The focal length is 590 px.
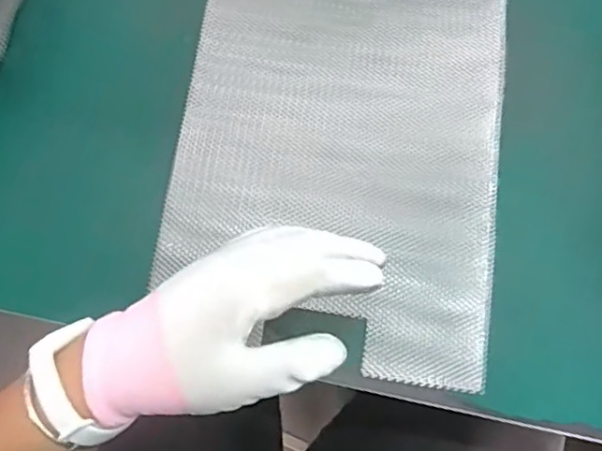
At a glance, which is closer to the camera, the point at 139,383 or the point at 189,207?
the point at 139,383

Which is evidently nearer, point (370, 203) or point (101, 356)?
point (101, 356)

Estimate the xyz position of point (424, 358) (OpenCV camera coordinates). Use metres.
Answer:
(0.090, 0.097, 0.437)

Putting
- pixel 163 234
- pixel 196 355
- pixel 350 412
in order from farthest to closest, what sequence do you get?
pixel 350 412, pixel 163 234, pixel 196 355

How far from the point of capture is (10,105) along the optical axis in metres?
0.469

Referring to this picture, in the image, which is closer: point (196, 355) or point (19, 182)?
point (196, 355)

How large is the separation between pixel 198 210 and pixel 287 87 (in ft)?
0.402

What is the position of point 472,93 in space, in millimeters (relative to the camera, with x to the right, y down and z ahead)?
(138, -107, 470)

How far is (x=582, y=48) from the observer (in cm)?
50.3

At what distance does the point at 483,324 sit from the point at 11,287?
1.197ft

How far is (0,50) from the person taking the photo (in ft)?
1.525

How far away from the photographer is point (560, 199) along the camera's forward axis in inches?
20.06

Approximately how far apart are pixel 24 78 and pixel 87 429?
299mm

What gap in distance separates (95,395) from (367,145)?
0.899 ft

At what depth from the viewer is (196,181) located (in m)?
0.452

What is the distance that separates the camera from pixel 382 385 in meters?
0.433

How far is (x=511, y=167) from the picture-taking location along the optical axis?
52.6cm

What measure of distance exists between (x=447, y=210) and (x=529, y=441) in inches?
9.66

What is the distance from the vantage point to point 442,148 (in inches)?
18.41

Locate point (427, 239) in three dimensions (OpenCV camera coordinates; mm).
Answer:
(98, 10, 458)

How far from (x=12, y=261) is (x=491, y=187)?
382 mm

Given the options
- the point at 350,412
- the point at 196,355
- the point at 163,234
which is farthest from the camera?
the point at 350,412

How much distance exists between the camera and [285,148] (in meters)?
0.466
